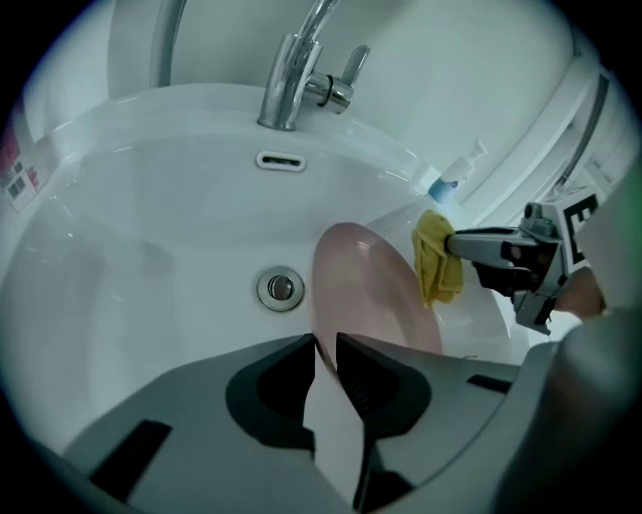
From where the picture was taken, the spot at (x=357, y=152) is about 20.0 centimetres away.
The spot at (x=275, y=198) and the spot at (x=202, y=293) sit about 14.7 centimetres from each other.
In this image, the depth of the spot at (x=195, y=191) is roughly 12.4 centimetres.
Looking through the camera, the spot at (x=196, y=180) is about 11.7 centimetres away.
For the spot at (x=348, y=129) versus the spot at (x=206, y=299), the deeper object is the spot at (x=348, y=129).
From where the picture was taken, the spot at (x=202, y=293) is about 15.3 centimetres away.
